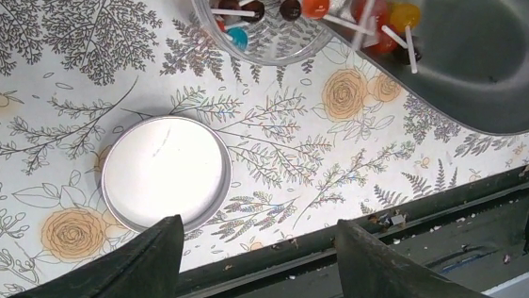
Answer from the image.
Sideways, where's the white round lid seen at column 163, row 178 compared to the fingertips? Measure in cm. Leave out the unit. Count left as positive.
+6.6
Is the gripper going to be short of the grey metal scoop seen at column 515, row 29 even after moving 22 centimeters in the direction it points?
No.
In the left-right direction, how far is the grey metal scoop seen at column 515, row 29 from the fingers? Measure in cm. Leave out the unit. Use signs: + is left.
-13.4
